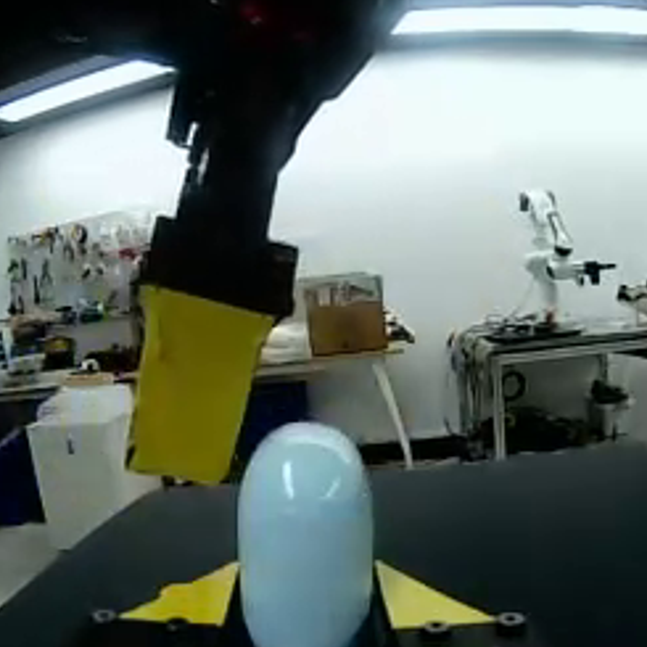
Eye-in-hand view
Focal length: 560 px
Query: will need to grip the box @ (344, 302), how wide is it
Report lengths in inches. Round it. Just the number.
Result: 14
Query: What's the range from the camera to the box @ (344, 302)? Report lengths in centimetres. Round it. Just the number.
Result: 248
